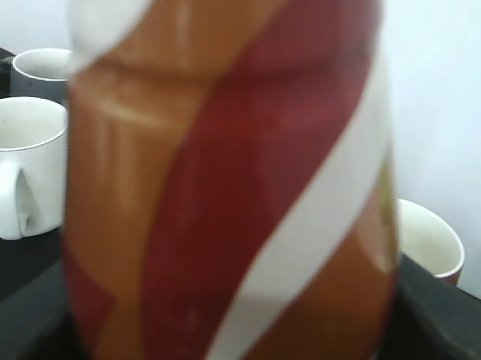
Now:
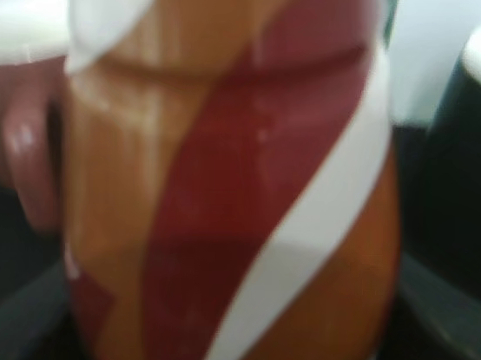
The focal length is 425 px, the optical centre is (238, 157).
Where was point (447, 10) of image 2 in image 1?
out of view
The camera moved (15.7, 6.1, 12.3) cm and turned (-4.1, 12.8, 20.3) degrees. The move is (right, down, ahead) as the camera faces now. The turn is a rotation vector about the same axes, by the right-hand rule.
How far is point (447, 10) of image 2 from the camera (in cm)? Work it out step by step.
Same point in image 1: out of view, so can't triangulate
Depth by eye ~ 29.8 cm
